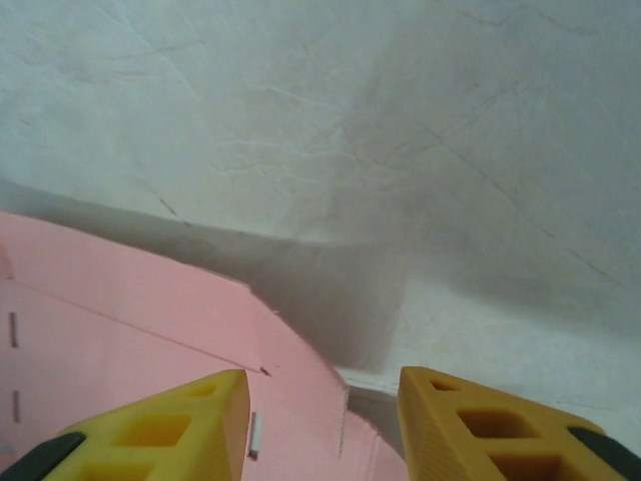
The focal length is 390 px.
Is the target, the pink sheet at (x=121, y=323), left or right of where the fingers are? left
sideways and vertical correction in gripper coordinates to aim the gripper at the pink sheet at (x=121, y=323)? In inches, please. Left 3.4 inches, then down 1.4 inches.
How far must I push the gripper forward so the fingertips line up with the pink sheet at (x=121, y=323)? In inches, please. About 2.7 inches.
